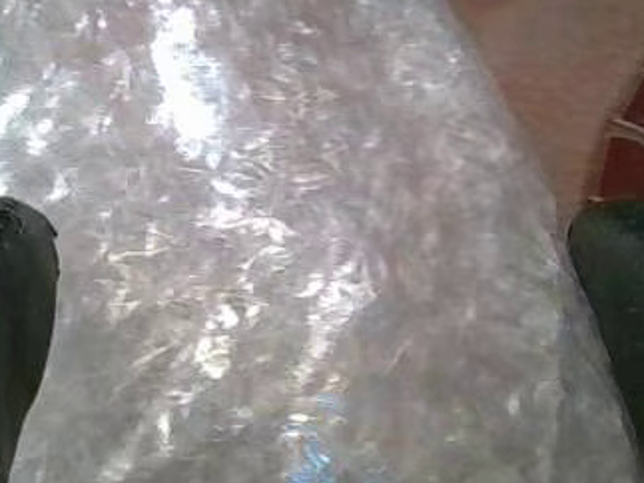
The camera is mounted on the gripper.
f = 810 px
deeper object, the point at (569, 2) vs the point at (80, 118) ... The point at (569, 2).
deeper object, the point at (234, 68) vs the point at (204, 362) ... The point at (234, 68).
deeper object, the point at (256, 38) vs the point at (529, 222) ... The point at (256, 38).
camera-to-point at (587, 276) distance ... 9.6 cm.
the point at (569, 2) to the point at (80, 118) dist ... 12.6 cm.
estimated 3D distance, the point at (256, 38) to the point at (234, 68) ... 0.8 cm.
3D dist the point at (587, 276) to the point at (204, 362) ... 4.7 cm.
